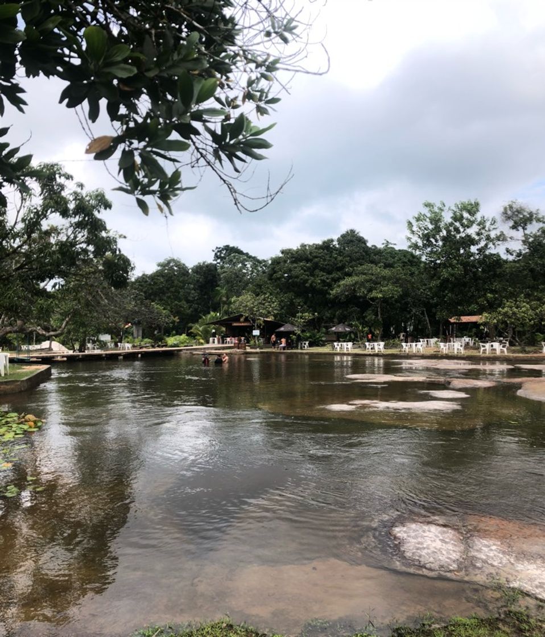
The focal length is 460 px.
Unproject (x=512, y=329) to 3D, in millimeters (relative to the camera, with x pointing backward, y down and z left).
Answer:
(-28953, 693, -15022)

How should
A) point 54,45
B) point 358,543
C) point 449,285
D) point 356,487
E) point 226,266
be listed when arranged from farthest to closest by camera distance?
point 226,266 > point 449,285 > point 356,487 > point 358,543 > point 54,45

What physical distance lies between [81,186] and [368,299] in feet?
81.7

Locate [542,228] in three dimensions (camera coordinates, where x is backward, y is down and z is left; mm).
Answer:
(-29172, -5642, -16998)

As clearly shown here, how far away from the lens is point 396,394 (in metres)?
11.0

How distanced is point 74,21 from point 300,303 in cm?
3590

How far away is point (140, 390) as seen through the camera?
13.2 metres

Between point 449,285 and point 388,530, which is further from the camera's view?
point 449,285

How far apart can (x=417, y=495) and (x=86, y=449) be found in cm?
444

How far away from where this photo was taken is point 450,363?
2025cm

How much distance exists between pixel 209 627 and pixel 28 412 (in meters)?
8.57

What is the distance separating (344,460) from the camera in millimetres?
5645

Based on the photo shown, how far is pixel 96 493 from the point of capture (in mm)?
4660

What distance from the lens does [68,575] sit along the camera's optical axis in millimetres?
3076

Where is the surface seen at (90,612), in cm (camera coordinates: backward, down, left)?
(-266, 169, 104)

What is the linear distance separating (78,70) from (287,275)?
36563 mm

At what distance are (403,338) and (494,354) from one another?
9.87 meters

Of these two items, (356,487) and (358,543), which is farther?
(356,487)

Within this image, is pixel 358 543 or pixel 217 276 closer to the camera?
pixel 358 543

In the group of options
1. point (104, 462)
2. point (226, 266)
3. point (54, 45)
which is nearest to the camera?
point (54, 45)

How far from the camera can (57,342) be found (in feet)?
114

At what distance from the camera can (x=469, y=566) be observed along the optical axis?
3064 millimetres

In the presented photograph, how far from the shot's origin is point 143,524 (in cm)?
391
